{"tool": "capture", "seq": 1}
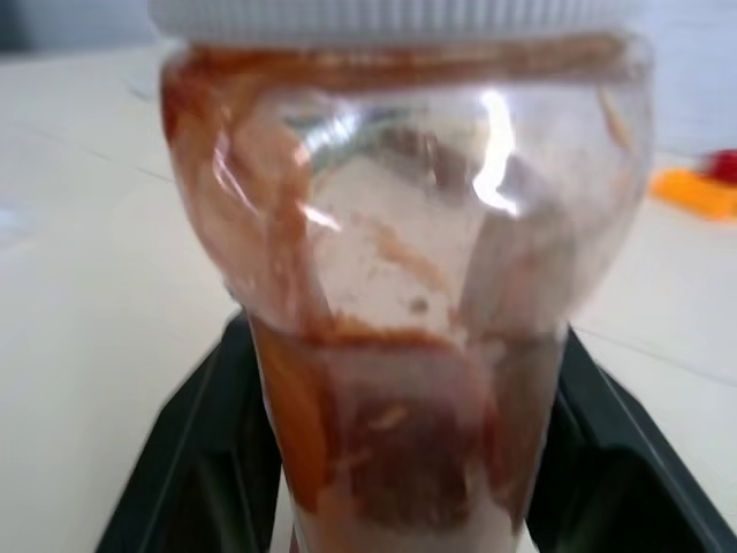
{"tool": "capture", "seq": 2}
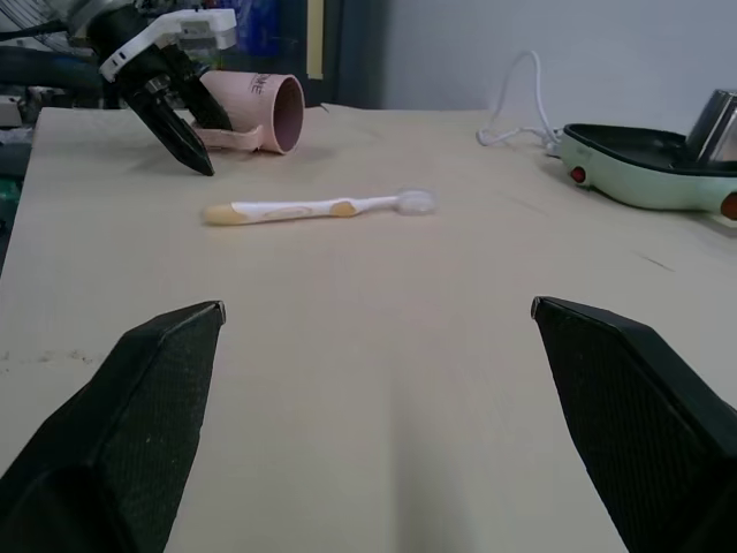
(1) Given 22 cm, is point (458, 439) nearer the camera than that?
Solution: Yes
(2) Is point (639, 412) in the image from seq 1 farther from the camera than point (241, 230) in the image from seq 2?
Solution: No
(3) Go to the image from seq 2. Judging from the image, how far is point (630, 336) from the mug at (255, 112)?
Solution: 42.9 cm
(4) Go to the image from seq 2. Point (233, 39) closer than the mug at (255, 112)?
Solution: Yes
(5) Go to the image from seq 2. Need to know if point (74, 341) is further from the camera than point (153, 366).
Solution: Yes
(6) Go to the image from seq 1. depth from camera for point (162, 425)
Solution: 6.2 cm
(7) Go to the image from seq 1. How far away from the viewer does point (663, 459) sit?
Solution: 6.1 cm
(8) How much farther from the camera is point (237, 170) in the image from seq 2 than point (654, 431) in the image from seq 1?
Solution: 36.2 cm
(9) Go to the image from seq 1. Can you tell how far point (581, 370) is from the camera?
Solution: 7.0 cm
